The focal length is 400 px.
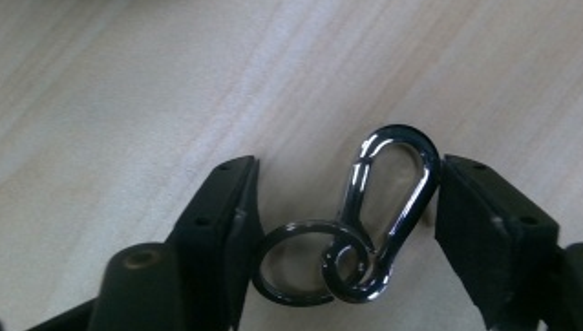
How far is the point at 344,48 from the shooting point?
4.32 inches

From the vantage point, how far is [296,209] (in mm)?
110

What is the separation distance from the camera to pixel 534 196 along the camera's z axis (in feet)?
0.36

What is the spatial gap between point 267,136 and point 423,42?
0.05 meters

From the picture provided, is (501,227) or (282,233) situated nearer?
(501,227)

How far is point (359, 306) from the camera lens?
11.1 centimetres

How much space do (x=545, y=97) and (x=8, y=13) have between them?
0.15 m

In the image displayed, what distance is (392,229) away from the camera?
107 mm

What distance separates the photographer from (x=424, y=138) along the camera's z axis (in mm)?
107

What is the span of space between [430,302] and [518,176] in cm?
4.4

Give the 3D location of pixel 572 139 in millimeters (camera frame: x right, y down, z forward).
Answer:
(82, -7, 111)

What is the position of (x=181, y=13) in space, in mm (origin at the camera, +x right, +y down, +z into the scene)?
(-30, -41, 109)

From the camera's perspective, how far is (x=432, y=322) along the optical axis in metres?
0.11

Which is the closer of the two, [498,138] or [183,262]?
[183,262]

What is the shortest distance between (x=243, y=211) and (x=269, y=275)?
38 mm

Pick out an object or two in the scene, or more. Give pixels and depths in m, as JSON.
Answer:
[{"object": "carabiner", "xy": [390, 207], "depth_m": 0.108}]

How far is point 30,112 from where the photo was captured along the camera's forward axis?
10.9 centimetres
